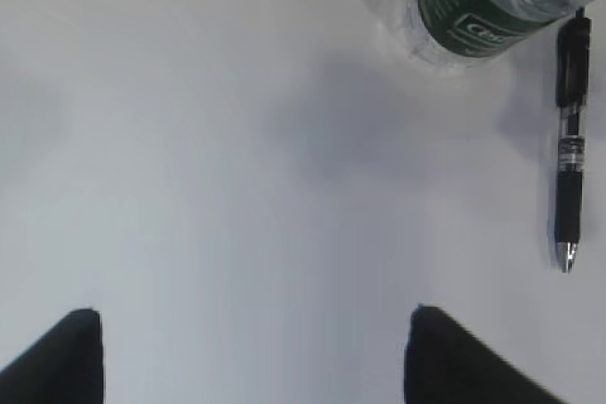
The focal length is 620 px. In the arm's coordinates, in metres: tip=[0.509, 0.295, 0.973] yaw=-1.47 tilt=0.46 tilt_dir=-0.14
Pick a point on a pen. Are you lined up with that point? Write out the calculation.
Pen: at (576, 33)
Going straight down, the gripper lands at: (204, 280)
Offset right in the picture ≈ 0.201 m
Offset up in the picture ≈ 0.135 m
Picture right, in the arm's axes = (cos(yaw), sin(yaw)) = (cos(-1.47), sin(-1.47)) = (0.101, -0.995)
Picture up, in the arm's axes = (-sin(yaw), cos(yaw)) = (0.995, 0.101)
Move = offset right · picture right + offset up · picture up = 0.201 · (0.101, -0.995) + 0.135 · (0.995, 0.101) = (0.155, -0.186) m
New position = tip + move = (0.509, 0.295) + (0.155, -0.186) = (0.664, 0.109) m
Length of the move = √(0.155² + (-0.186)²) = 0.242 m
Lined up (within 0.02 m)? 0.242 ≥ 0.02, so no
